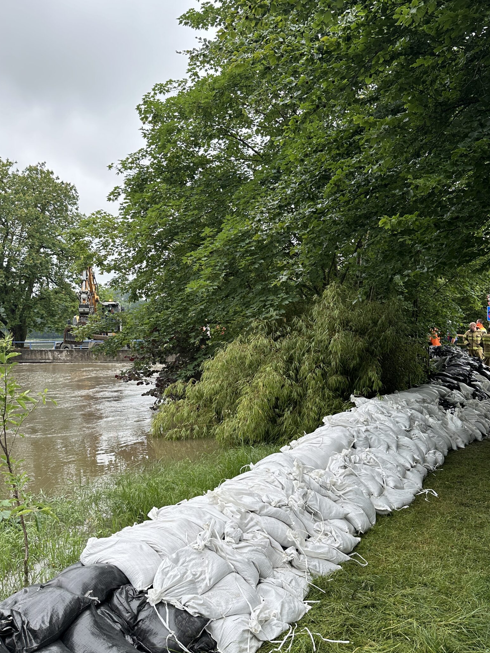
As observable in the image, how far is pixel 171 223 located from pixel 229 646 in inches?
300

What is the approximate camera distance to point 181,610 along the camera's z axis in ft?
6.64

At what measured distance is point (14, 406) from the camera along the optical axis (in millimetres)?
2698

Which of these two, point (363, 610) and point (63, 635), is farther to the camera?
point (363, 610)

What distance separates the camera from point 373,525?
3.53 metres

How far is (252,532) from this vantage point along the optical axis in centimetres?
261

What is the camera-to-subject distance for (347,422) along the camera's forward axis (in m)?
4.74

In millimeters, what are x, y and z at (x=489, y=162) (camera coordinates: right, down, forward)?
(2156, -1447, 4588)

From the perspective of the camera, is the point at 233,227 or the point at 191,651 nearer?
the point at 191,651

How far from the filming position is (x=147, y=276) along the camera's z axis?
10.1m

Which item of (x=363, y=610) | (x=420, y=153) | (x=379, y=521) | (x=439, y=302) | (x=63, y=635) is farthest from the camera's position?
(x=439, y=302)

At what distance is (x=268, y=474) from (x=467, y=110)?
3383 mm

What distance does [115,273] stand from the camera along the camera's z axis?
10.9 m

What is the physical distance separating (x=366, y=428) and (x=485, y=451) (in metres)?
2.07

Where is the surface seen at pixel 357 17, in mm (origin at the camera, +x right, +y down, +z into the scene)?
(998, -2735, 4631)

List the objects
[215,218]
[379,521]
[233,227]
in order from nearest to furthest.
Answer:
[379,521], [233,227], [215,218]

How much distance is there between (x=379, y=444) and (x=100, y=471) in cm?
337

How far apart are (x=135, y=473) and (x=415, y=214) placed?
3.88 m

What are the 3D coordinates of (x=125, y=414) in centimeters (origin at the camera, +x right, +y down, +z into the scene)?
(-252, 186, 1035)

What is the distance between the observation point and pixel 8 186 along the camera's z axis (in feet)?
100

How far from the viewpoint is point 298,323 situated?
6.98 metres

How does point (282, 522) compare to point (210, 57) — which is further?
point (210, 57)

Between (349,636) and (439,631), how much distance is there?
391 mm
